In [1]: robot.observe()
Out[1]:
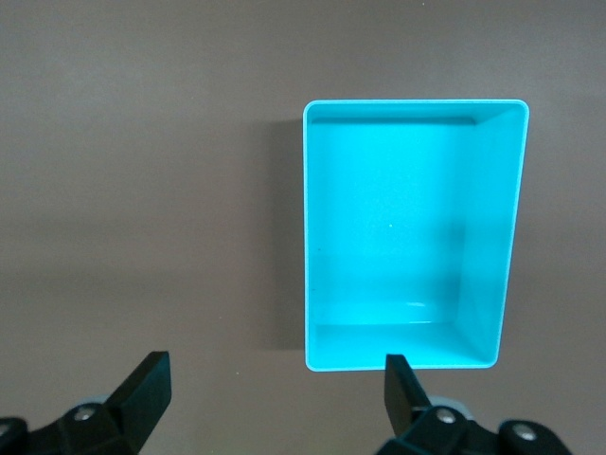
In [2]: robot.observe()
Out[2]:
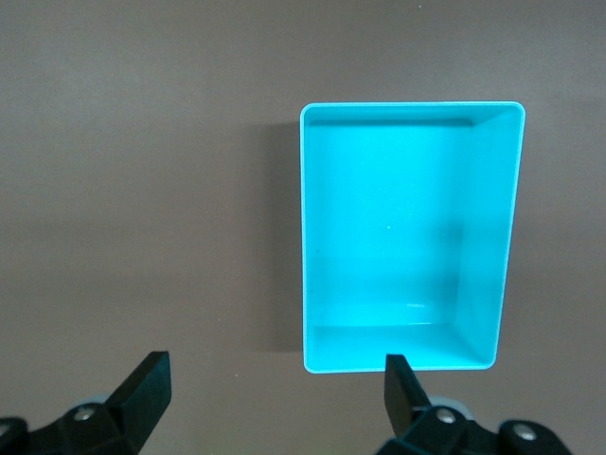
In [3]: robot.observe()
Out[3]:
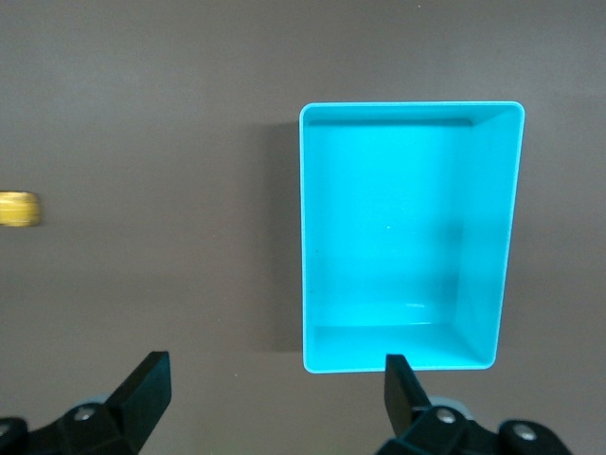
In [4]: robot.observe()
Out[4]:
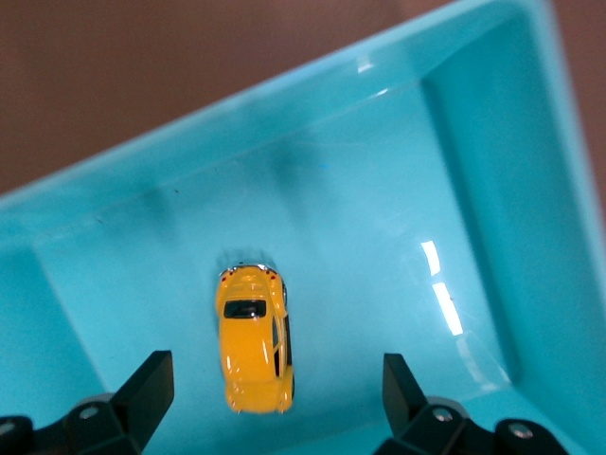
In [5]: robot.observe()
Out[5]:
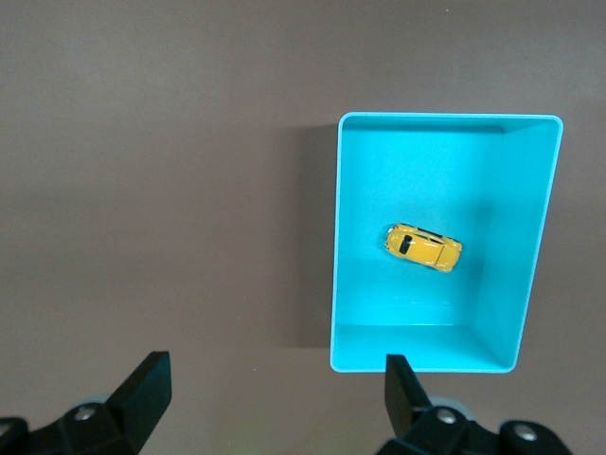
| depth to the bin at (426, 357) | 481 millimetres |
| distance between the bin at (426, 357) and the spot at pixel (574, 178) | 316 millimetres |
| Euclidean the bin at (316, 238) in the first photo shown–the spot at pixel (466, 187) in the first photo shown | 216 millimetres |
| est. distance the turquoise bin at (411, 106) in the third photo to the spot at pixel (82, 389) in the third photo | 616 millimetres |
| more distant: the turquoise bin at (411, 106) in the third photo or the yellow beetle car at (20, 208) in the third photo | the yellow beetle car |
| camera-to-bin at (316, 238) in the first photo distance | 512 millimetres |
